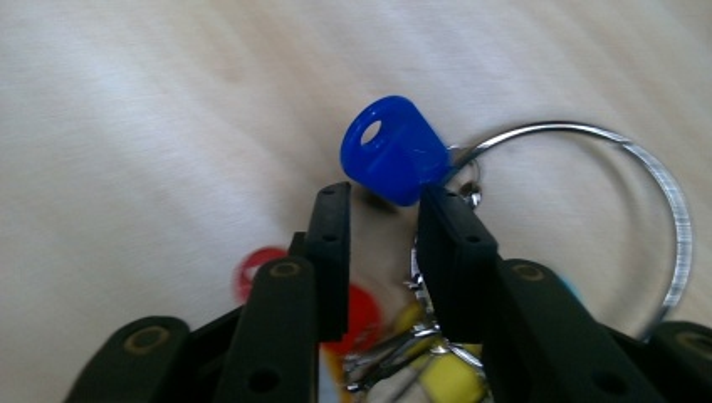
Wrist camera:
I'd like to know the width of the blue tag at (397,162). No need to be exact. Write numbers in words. Two centimetres
